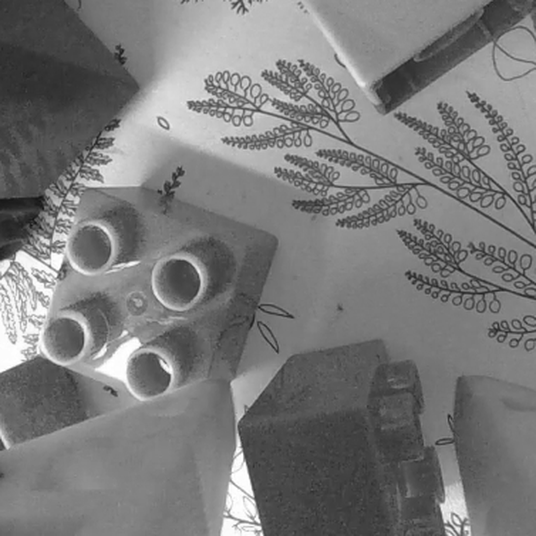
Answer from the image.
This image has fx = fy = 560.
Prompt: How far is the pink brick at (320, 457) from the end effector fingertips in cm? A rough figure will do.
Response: About 2 cm.

